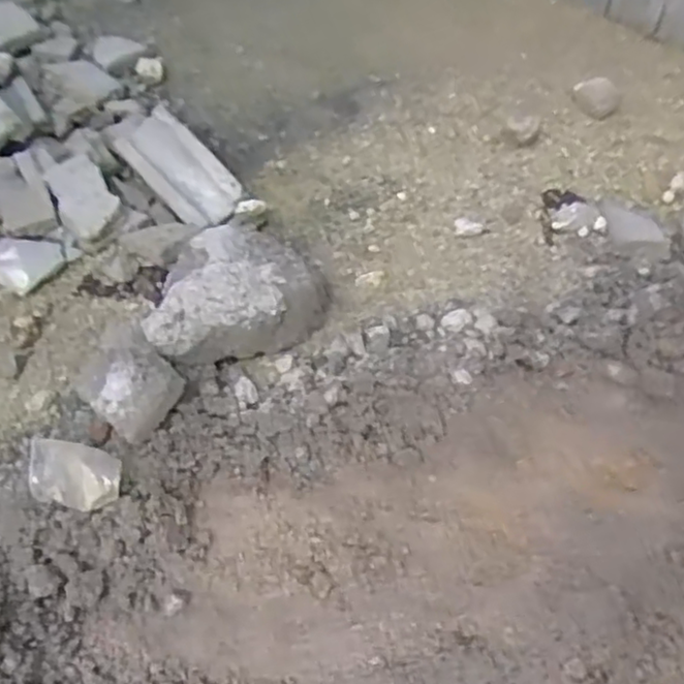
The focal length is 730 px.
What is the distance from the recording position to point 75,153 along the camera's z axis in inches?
43.01

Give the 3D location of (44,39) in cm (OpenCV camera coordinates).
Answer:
(-54.0, -54.9, 132.1)

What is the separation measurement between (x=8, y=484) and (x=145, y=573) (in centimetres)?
18.1

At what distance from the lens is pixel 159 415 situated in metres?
0.802

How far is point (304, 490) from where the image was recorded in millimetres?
817

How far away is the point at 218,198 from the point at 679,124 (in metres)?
0.769

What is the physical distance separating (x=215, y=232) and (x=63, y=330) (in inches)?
9.30

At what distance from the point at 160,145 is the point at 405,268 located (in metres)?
0.414

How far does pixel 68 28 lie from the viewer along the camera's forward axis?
137.9cm

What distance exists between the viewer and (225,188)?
106.7 cm

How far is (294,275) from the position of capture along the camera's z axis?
2.936 ft

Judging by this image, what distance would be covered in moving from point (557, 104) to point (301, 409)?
0.737m

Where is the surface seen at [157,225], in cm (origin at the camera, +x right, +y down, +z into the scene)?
(-26.3, -16.6, 103.8)

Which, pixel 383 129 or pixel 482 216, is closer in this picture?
pixel 482 216

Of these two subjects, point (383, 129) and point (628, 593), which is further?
point (383, 129)

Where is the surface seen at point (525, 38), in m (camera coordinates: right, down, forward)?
(0.336, -0.556, 1.332)

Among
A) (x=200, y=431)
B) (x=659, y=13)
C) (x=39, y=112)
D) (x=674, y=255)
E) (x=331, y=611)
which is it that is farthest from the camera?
(x=659, y=13)

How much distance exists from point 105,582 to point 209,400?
225 mm

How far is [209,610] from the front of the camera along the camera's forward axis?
2.438 ft

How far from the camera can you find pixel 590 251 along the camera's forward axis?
3.277 ft

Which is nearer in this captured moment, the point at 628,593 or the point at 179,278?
the point at 628,593

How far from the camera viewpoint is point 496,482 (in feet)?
2.703

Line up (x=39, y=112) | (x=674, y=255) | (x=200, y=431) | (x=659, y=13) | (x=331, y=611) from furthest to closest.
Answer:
1. (x=659, y=13)
2. (x=39, y=112)
3. (x=674, y=255)
4. (x=200, y=431)
5. (x=331, y=611)
